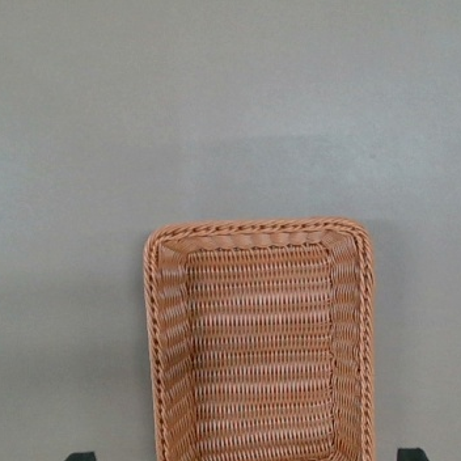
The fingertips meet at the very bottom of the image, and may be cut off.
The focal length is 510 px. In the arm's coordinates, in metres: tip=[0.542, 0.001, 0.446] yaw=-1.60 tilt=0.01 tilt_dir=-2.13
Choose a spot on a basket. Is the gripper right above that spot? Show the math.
Basket: pixel (259, 304)
Where the gripper would land: (266, 280)
Gap right in the image ≈ -0.008 m
Gap up in the image ≈ -0.028 m
Image right, in the arm's axes = (cos(yaw), sin(yaw)) = (cos(-1.60), sin(-1.60)) = (-0.029, -1.000)
Image up, in the arm's axes = (-sin(yaw), cos(yaw)) = (1.000, -0.029)
Move = gap right · image right + gap up · image up = -0.008 · (-0.029, -1.000) + (-0.028) · (1.000, -0.029) = (-0.028, 0.009) m
Target = tip + move = (0.542, 0.001) + (-0.028, 0.009) = (0.514, 0.010) m
Distance to move = √((-0.028)² + 0.009²) = 0.029 m
Lined up (within 0.02 m)? 0.029 ≥ 0.02, so no
